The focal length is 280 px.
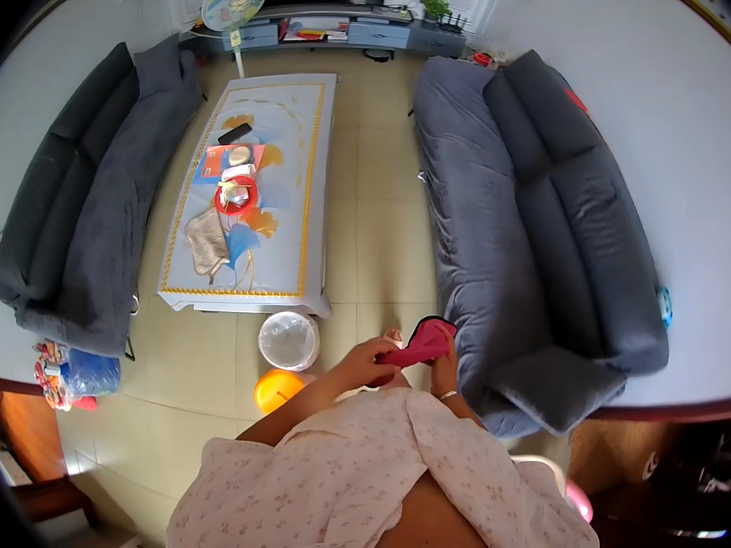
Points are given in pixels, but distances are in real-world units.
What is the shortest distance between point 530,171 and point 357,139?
3.586ft

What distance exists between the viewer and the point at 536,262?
3.436 feet

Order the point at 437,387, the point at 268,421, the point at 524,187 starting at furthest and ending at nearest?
1. the point at 524,187
2. the point at 437,387
3. the point at 268,421

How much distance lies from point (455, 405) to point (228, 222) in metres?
0.975

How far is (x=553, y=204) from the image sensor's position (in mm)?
1004

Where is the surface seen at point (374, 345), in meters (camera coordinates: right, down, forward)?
(0.015, 0.124, 0.477)

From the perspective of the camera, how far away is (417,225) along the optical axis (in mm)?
1584

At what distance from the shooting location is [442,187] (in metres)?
1.291

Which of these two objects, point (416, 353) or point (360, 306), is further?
point (360, 306)

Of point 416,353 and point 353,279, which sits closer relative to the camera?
point 416,353

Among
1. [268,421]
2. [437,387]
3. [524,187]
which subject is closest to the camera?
[268,421]

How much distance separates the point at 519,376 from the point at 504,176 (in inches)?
38.39

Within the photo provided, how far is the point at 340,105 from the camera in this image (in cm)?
180.9

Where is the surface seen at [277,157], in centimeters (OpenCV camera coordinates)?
(-38.5, -49.7, 110.2)

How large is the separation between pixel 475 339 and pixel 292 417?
81.6 cm

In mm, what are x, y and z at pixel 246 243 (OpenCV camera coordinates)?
(-439, -108, 966)

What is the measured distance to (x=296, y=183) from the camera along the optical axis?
1.074 metres

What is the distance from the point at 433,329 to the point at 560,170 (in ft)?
3.385

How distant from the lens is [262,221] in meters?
0.997

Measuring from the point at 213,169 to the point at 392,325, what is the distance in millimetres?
1106

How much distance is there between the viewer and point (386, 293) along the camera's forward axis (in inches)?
55.71

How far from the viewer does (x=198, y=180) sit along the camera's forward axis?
1028 millimetres

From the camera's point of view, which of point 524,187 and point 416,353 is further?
point 524,187
